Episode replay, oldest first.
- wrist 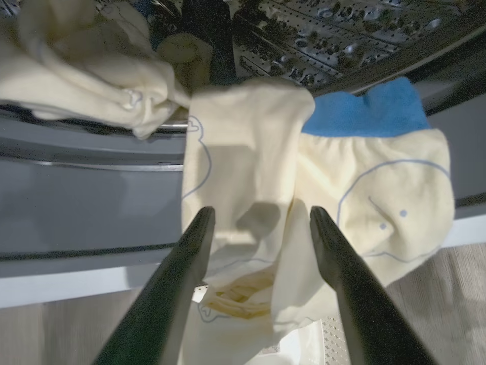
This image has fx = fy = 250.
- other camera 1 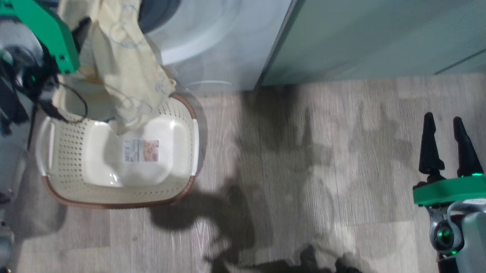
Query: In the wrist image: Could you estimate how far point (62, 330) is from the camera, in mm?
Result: 437 mm.
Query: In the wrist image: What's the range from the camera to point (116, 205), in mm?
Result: 161 mm.
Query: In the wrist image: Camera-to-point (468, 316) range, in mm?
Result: 472 mm.
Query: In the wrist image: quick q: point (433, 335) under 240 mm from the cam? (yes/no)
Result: No.
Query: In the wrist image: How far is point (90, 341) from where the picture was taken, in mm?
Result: 433 mm.
